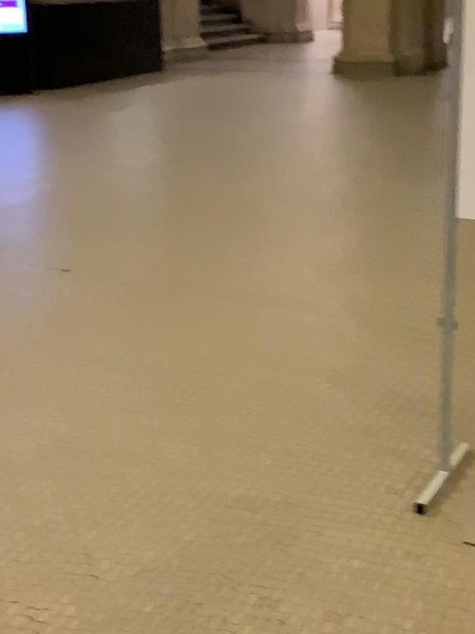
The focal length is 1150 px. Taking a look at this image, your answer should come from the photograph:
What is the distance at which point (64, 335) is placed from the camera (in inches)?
173

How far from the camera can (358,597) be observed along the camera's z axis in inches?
103

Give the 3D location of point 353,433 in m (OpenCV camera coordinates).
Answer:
(0.35, 0.35, 3.49)

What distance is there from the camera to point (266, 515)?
3003 millimetres

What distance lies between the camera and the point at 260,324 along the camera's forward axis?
14.6 ft

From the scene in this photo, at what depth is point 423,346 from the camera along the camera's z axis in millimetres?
4179

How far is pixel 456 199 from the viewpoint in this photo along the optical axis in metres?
2.89

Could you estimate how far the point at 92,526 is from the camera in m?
2.96

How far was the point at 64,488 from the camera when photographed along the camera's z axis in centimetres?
318

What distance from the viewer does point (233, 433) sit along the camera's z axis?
351 cm
